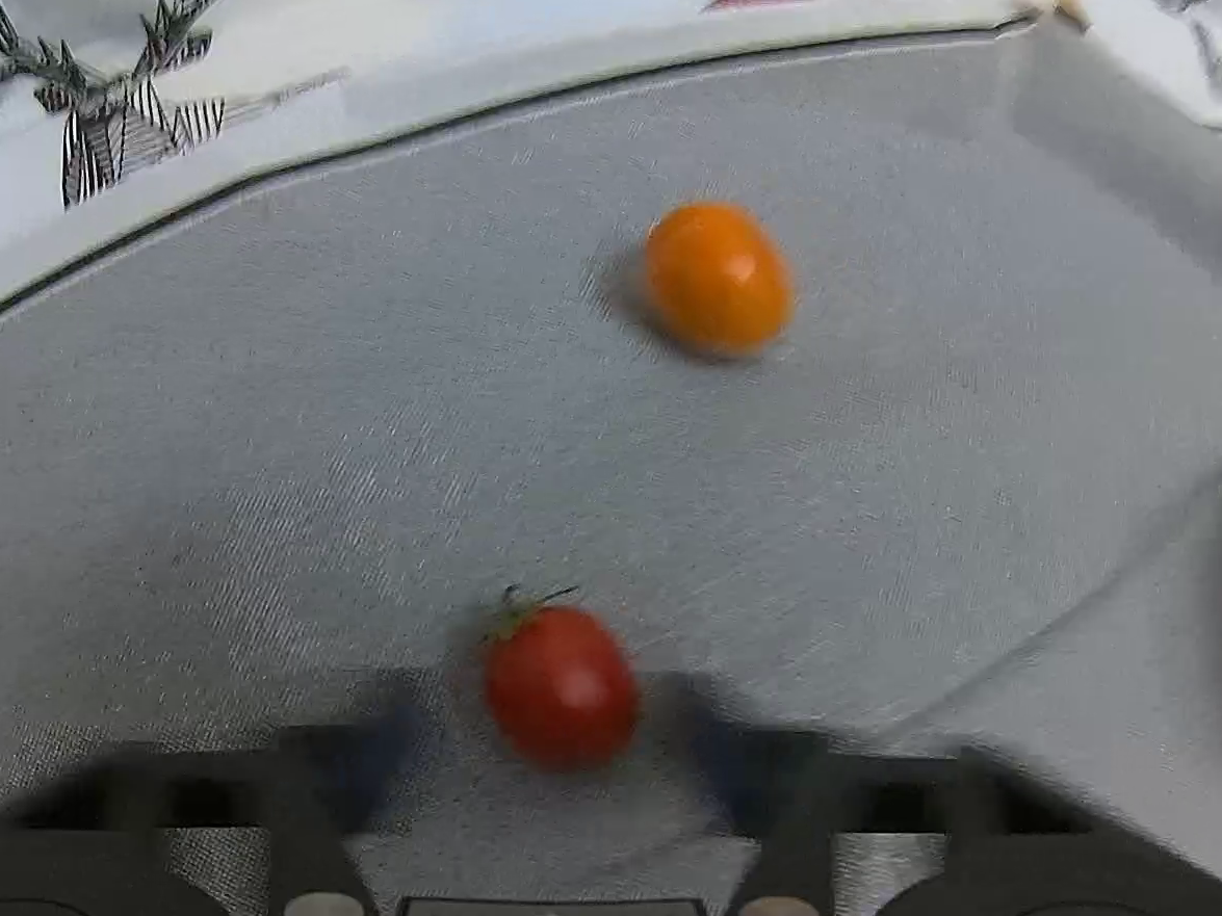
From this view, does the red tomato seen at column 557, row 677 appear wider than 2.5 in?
nope
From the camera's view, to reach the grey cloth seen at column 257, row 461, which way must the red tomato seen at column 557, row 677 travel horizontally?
left
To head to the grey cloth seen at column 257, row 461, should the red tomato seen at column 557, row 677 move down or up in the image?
up
